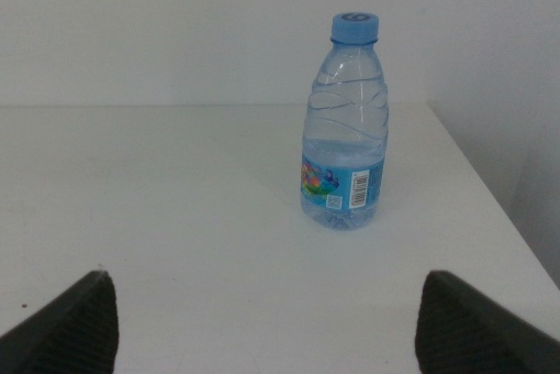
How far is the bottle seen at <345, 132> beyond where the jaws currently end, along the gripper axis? Close to 248 mm.
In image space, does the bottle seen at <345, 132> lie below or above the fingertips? In the camera image, the bottle seen at <345, 132> is above the fingertips.
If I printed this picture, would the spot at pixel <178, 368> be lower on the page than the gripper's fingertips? Yes.
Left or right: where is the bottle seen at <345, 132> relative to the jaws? Right!
